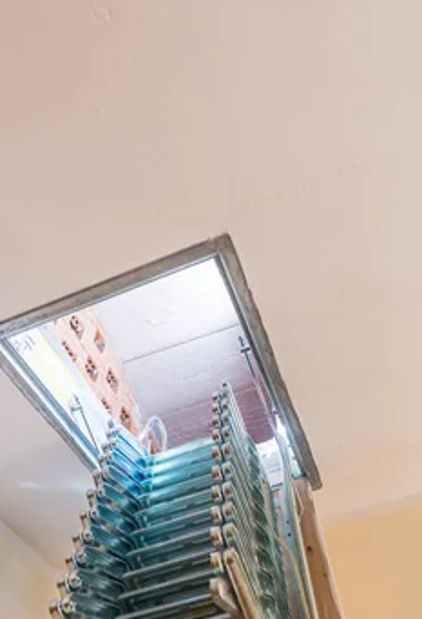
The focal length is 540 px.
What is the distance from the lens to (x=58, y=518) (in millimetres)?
1639

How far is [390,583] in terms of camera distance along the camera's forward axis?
1438mm

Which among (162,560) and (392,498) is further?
(392,498)

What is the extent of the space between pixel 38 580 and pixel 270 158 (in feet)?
4.92

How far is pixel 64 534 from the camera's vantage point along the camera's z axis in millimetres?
1685

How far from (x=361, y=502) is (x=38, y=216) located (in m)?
1.25

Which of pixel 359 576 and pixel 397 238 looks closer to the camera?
pixel 397 238

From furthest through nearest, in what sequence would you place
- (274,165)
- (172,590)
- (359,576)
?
(359,576), (274,165), (172,590)

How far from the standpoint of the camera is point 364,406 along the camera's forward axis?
4.69 ft

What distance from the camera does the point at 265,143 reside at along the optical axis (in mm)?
1088

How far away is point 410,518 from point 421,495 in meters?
0.08

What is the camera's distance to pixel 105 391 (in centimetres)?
159

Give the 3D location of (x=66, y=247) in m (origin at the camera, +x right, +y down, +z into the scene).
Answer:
(-0.31, -0.12, 1.19)

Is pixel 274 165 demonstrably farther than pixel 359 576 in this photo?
No

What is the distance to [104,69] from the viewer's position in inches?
40.3

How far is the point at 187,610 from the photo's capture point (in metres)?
0.86

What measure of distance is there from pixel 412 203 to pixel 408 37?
30cm

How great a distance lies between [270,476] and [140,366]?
54 cm

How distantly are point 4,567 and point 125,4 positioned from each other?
1492 millimetres

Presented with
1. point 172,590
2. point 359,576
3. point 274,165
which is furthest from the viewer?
point 359,576

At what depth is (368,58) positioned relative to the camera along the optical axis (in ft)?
3.31

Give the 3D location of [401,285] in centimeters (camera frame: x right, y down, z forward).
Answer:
(44, -5, 125)

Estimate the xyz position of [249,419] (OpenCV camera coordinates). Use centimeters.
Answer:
(13, 38, 179)
